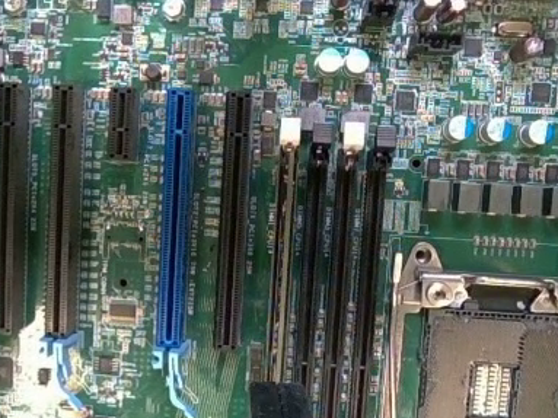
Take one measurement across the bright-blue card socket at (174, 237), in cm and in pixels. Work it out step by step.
True size ≈ 10.9 cm
Endpoints: (174, 88), (174, 404)
Size in pixels = 404 - 88 = 316 px
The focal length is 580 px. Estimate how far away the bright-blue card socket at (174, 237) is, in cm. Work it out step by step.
Depth = focal length · true size / size in pixels = 580 · 10.9 / 316 = 20.0 cm
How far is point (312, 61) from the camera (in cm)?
20.1
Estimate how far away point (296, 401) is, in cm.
14.1
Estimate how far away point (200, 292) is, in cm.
20.9
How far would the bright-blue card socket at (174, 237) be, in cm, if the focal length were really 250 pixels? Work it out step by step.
Depth = focal length · true size / size in pixels = 250 · 10.9 / 316 = 8.6 cm
